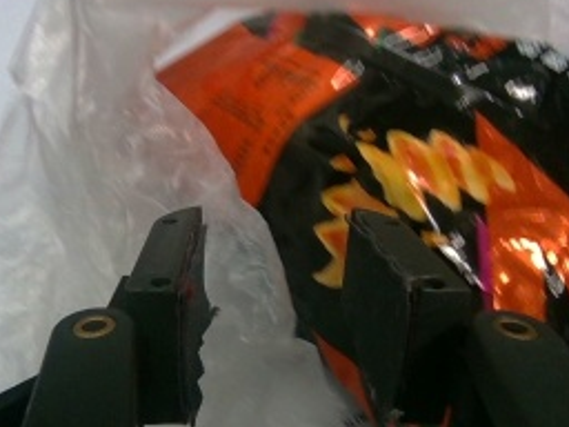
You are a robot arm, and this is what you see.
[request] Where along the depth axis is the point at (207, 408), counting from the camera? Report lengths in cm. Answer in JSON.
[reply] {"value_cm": 15.6}
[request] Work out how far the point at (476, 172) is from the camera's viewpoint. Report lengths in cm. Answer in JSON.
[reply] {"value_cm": 11.1}
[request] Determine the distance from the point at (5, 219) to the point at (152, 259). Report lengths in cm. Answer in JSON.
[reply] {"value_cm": 16.2}
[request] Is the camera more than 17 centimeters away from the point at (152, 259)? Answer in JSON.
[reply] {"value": false}
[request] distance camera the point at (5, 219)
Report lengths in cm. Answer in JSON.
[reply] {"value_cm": 20.8}
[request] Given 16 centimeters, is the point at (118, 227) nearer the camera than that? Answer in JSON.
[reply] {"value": false}
